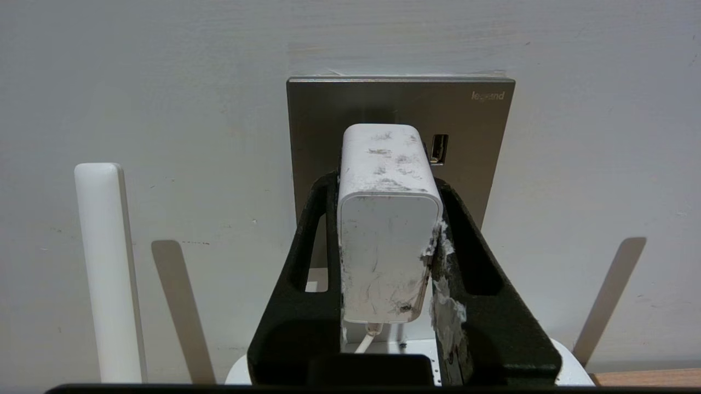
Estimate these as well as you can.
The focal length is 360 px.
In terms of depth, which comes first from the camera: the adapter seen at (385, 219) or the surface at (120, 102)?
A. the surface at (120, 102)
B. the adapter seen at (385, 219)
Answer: B
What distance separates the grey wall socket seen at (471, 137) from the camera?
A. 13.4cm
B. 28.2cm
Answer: A
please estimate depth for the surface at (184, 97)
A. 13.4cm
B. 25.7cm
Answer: A
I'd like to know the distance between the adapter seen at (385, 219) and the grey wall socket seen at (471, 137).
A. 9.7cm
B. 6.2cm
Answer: B
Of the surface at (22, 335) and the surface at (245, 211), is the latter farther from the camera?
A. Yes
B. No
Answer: B
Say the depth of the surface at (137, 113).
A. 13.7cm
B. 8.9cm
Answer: A
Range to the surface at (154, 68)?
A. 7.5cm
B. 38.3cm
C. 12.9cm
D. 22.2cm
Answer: C
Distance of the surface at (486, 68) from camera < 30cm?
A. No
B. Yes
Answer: B
